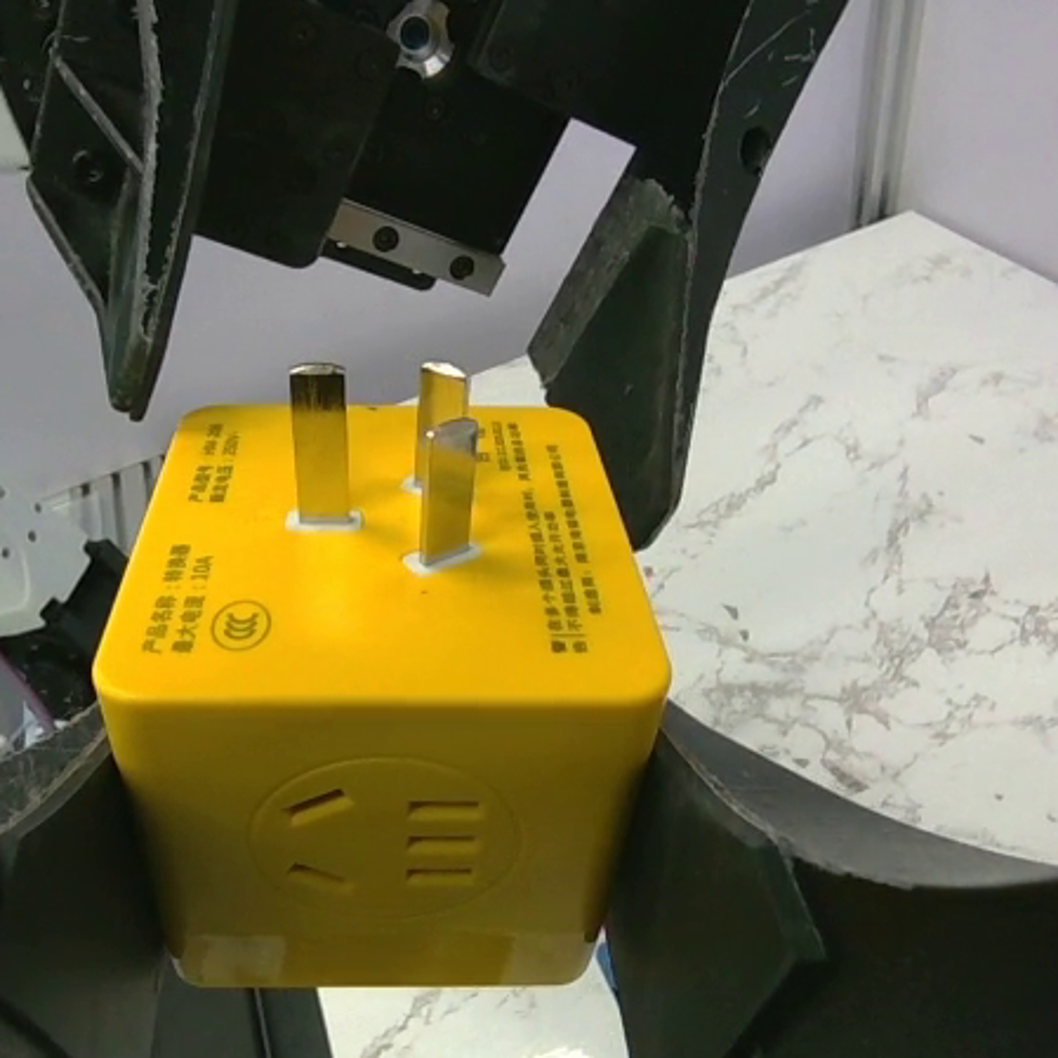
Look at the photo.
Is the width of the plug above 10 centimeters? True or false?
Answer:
False.
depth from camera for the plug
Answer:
9.3 centimeters.
